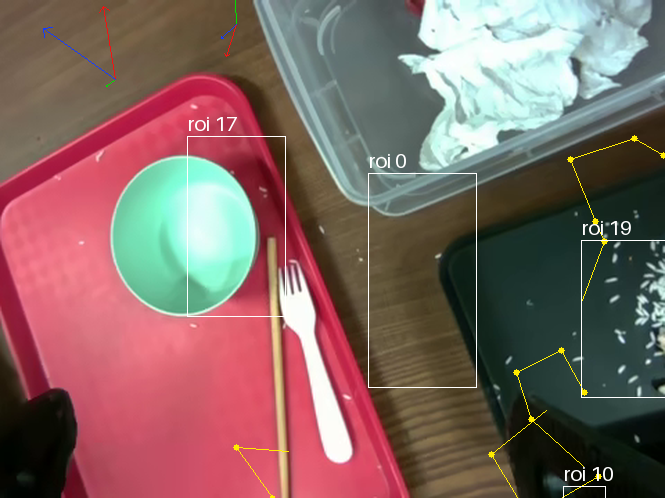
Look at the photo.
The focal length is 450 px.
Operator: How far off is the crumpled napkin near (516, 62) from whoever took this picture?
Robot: I'd estimate 310 mm.
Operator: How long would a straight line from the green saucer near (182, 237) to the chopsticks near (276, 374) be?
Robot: Close to 135 mm.
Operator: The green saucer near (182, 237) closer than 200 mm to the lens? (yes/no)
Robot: No.
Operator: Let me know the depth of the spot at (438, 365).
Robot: The depth is 347 mm.
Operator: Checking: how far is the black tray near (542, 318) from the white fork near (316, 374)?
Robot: Around 170 mm, point to point.
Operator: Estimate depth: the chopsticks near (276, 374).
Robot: Roughly 359 mm from the viewpoint.
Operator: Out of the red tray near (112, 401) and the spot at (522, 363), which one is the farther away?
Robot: That's the red tray near (112, 401).
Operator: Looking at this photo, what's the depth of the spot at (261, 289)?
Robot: 365 mm.
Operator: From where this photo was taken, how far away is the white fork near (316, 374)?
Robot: It's roughly 353 mm from the lens.
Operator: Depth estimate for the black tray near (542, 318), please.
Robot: Roughly 334 mm.
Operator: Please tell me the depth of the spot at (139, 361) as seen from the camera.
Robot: Roughly 384 mm.
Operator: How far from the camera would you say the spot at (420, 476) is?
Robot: Roughly 350 mm from the viewpoint.
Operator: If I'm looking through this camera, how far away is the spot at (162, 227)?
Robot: Estimated at 355 mm.
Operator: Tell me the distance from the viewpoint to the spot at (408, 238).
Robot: Looks like 349 mm.
